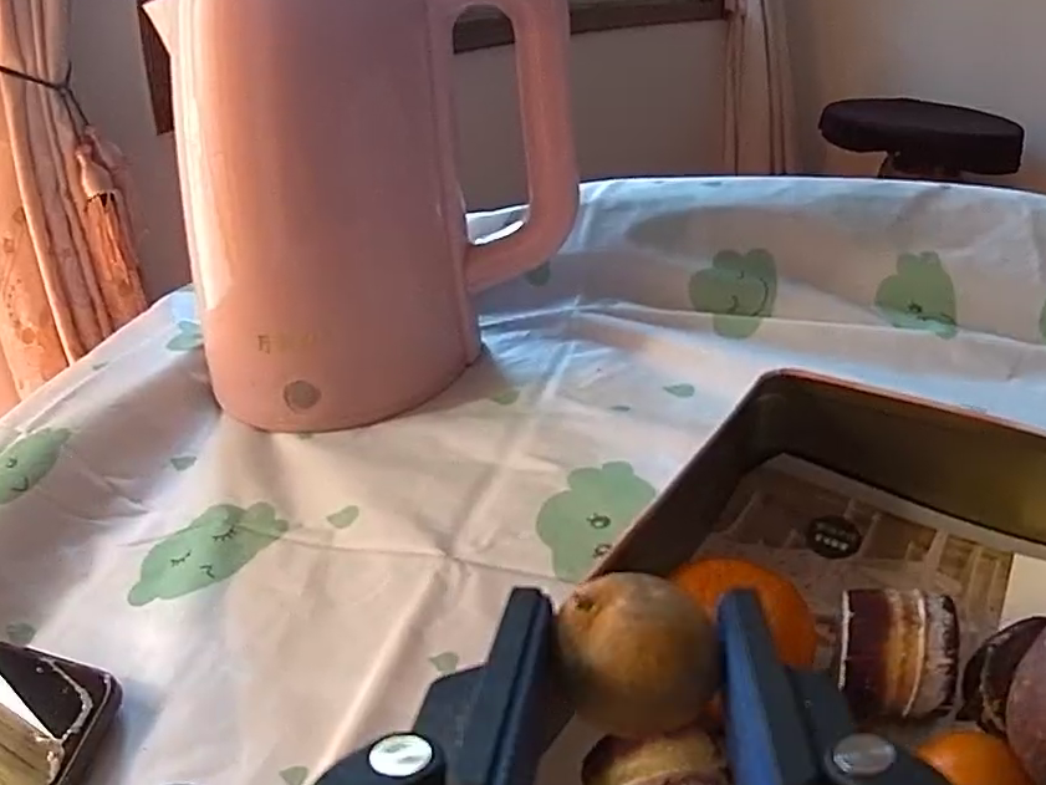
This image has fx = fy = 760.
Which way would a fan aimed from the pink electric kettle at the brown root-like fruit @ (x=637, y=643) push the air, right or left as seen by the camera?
right
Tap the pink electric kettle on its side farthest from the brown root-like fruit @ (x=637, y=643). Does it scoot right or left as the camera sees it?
right
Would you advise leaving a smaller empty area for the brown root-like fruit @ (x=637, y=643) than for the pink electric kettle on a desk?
yes
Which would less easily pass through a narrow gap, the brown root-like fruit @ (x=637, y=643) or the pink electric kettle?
the pink electric kettle
